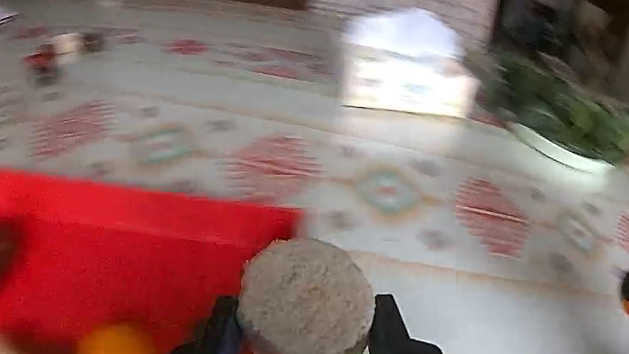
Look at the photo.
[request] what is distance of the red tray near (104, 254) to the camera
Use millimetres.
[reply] 242 mm from the camera.
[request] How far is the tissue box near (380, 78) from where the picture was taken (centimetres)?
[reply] The tissue box near (380, 78) sits about 40.8 cm away.
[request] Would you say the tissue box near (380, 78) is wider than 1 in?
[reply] Yes.
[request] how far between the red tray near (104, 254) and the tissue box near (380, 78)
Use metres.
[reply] approx 0.295 m
